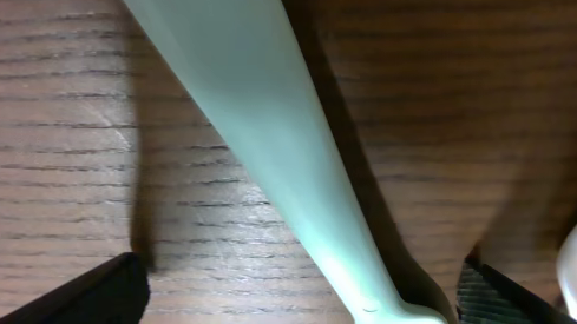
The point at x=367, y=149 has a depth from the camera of 0.08 m.
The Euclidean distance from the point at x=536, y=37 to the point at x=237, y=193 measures 0.06 m.
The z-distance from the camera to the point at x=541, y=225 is 0.08 m.
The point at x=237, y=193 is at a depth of 0.09 m.
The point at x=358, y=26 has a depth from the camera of 0.06 m.
